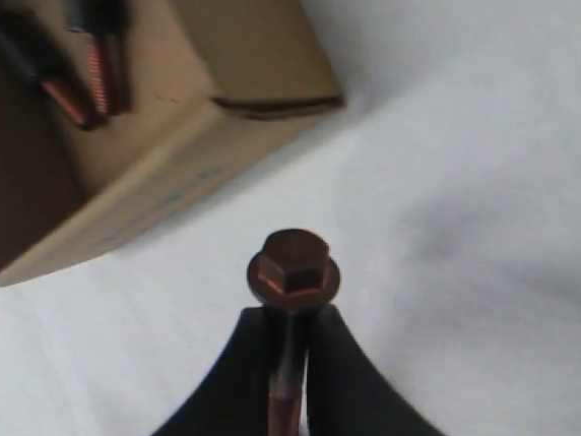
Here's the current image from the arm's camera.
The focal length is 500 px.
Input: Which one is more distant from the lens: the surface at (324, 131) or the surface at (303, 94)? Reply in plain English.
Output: Given the surface at (324, 131) and the surface at (303, 94), the farther one from the lens is the surface at (324, 131).
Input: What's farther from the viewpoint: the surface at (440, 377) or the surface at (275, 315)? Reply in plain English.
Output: Of the surface at (440, 377) and the surface at (275, 315), the one sitting further away is the surface at (440, 377).
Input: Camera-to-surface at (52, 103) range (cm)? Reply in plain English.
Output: Measured from the camera, the surface at (52, 103) is 22.8 cm away.
